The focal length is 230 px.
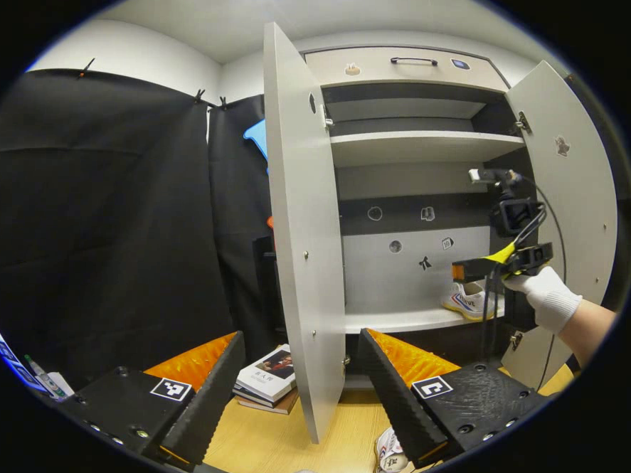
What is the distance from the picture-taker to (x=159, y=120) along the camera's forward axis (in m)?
0.663

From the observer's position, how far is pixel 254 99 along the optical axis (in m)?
0.848

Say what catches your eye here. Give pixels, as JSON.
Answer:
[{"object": "drawer", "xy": [407, 62]}]

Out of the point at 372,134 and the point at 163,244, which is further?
the point at 163,244

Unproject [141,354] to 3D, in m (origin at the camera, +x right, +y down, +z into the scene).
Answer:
(-0.630, 0.495, 0.536)

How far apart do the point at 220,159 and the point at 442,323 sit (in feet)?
3.404

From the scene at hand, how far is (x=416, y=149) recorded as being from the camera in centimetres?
47.0

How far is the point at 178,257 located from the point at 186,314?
26.2cm

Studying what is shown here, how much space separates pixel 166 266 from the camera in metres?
0.721

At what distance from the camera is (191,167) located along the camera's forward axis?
33.07 inches

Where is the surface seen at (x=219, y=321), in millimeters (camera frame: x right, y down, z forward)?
(-433, 439, 904)

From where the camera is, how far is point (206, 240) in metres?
0.902

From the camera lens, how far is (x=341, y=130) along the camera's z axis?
0.613 metres

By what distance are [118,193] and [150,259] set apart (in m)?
0.298

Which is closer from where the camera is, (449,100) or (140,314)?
(449,100)

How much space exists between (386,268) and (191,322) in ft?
2.574

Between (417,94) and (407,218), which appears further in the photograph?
(407,218)

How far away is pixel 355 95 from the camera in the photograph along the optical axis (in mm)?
451
